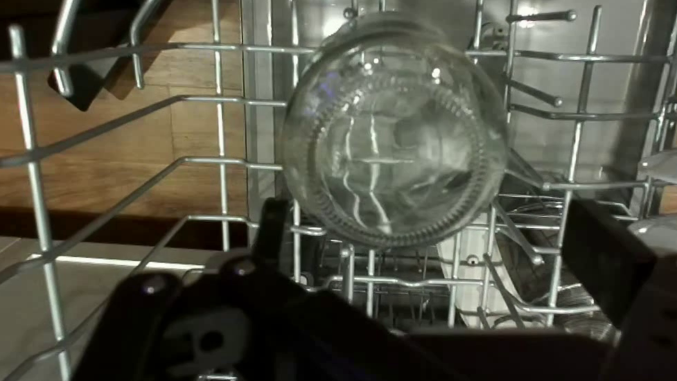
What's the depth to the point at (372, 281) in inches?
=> roughly 13.9 inches
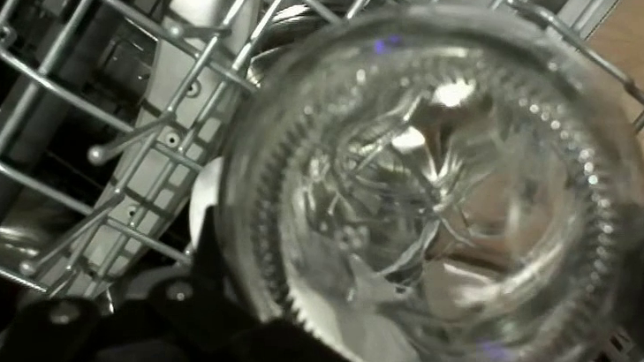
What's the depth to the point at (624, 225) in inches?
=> roughly 5.5 inches
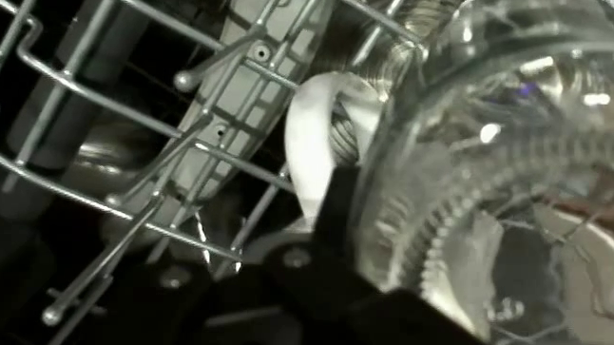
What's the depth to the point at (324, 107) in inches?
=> roughly 8.5 inches
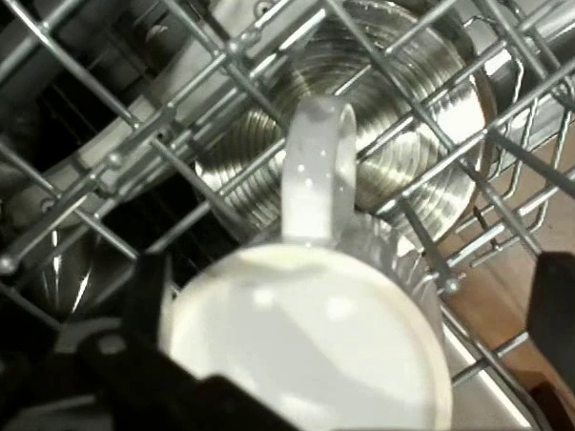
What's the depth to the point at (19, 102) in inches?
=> roughly 9.9 inches
